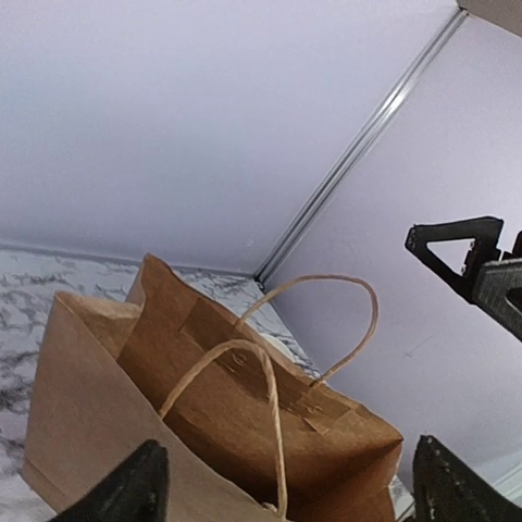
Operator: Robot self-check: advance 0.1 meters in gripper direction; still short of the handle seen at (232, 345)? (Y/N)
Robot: Y.
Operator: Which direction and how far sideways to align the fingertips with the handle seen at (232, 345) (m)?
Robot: 0.044 meters to the left.
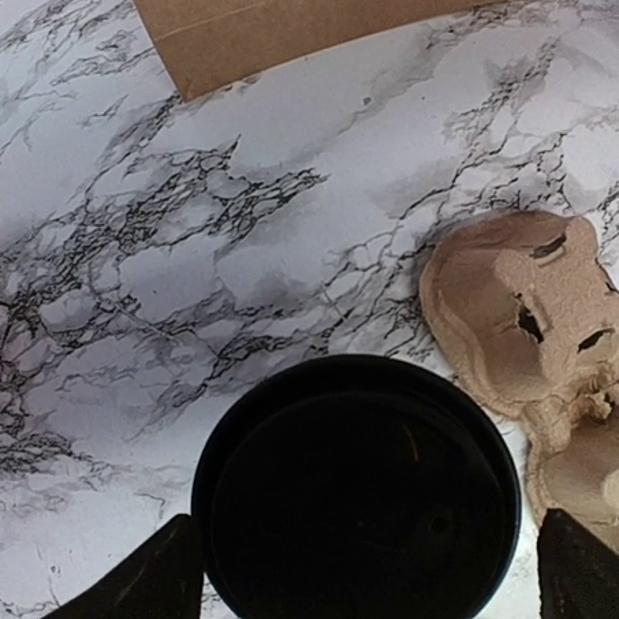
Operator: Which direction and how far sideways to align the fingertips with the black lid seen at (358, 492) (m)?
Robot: 0.003 meters to the left.
